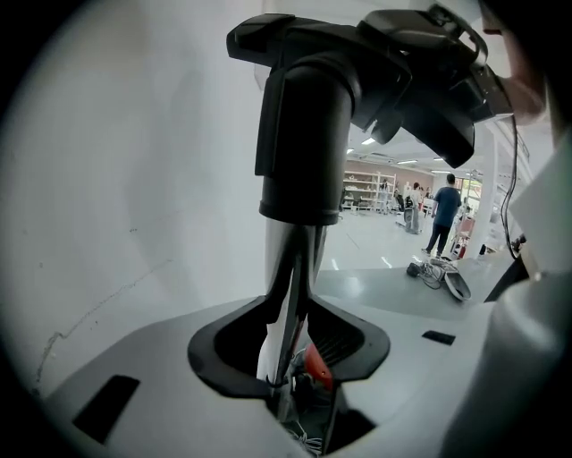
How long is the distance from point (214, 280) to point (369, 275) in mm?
1770

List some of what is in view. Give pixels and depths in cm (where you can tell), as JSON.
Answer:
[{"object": "person", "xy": [442, 210]}, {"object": "shiny silver wand", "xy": [287, 267], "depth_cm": 7.7}]

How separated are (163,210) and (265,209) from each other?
8.8 centimetres

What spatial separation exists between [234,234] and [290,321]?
17.0cm

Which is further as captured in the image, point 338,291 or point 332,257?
point 332,257

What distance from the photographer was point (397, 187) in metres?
4.755

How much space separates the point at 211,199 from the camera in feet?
0.499

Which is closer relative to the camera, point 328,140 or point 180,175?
point 328,140

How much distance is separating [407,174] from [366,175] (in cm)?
198.0

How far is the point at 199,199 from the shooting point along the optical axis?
0.130 m

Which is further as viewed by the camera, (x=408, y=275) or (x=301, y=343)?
(x=408, y=275)

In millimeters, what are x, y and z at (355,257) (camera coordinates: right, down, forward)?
(1229, 497, 2240)

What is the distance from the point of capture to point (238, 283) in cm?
22.5

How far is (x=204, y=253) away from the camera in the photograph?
0.139 m

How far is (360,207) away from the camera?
527.3 cm

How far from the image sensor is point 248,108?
0.232 metres

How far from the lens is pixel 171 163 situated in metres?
0.086

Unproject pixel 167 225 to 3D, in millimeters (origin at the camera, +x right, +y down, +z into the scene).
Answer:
(-98, -3, 89)
